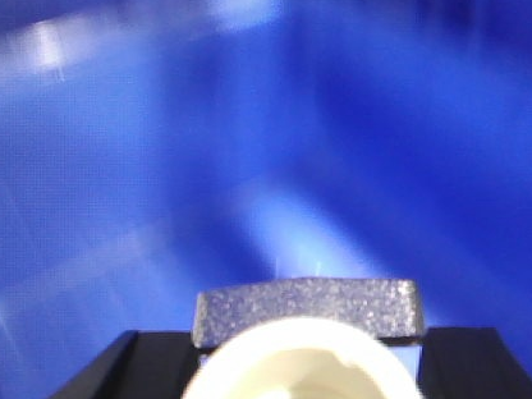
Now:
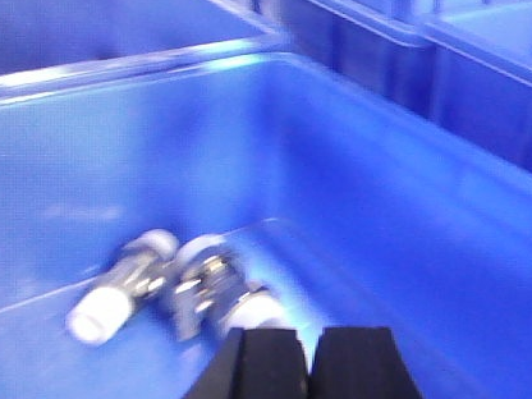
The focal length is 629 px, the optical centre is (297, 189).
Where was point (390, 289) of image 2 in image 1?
[446, 232]
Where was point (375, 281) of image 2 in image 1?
[429, 225]
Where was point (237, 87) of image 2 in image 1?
[263, 33]
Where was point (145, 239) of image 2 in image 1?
moved
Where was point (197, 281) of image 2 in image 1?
moved
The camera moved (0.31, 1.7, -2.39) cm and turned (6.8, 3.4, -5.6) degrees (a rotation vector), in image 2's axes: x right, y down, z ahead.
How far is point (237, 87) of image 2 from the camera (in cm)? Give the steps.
In image 1: (263, 33)
Lens distortion: small
Without the rotation = (263, 33) rotated by (-6.8, -3.4, 5.6) degrees = (238, 105)
Shift in y = 105 - 87 = 18 px
Pixels from centre = 105 - 189 = -84 px
Depth = (focal length * move down - pixels from centre * move ahead) / shift = (629 * 1.7 - (-84) * (-2.39)) / 18 = (1069.3 - 200.76) / 18 = 868.54 / 18 = 48.3 cm
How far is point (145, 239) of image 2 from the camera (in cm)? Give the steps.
In image 1: it moved, so can't triangulate
Depth by eye ~ 45.8 cm
